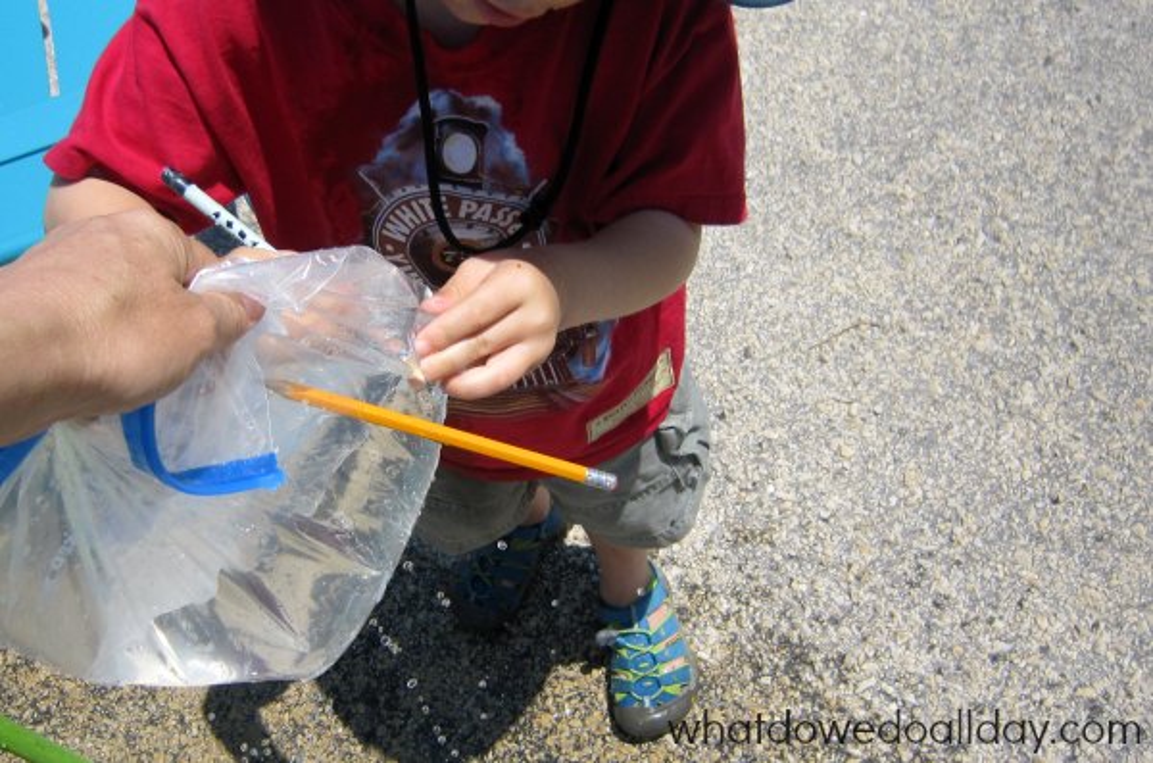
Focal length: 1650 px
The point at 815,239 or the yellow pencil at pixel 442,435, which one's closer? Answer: the yellow pencil at pixel 442,435
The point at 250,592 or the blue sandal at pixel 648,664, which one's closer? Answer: the point at 250,592
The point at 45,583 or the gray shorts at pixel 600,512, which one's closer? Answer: the point at 45,583
